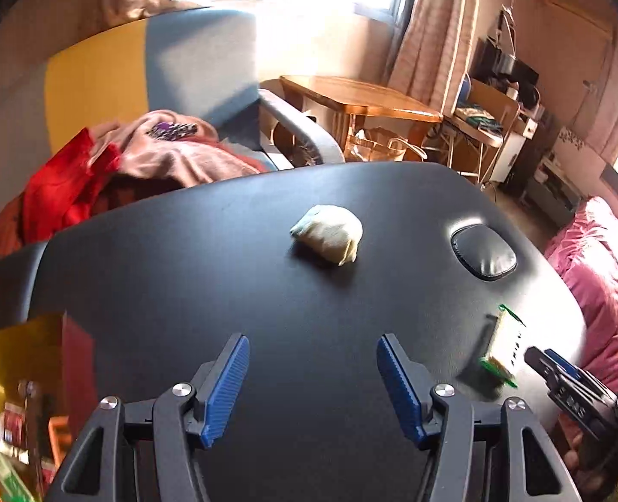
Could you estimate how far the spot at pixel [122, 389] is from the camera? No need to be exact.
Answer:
That's 17 cm.
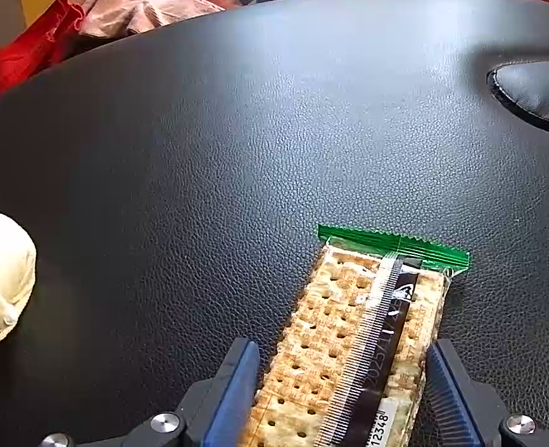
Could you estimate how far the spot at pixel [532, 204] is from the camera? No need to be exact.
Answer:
That's 17 cm.
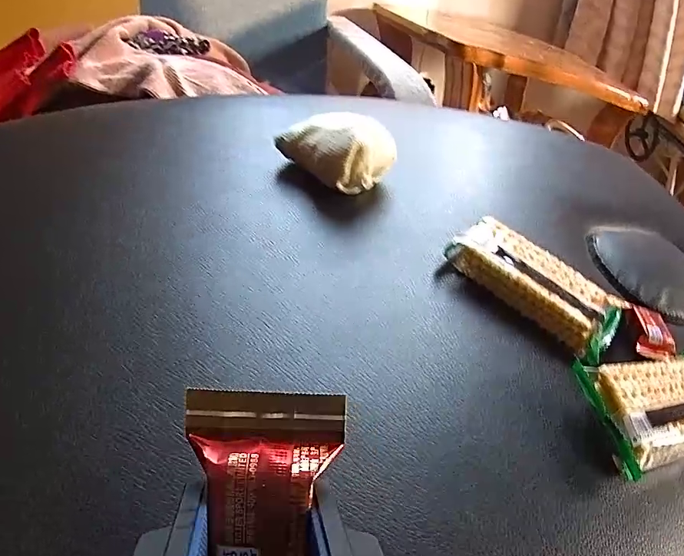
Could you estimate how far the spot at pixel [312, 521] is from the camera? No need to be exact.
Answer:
That's 9 cm.
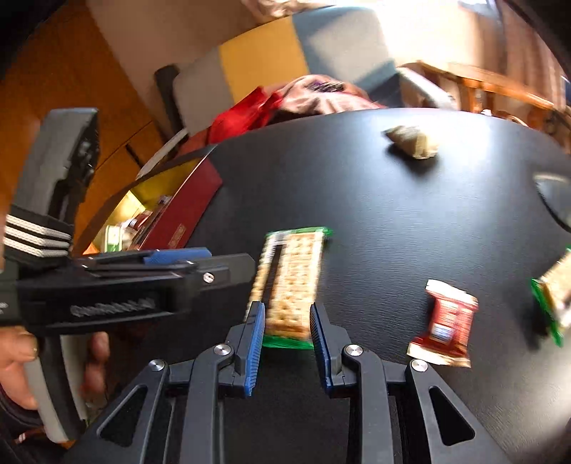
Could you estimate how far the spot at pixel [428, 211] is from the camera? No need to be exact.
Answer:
That's 18 cm.
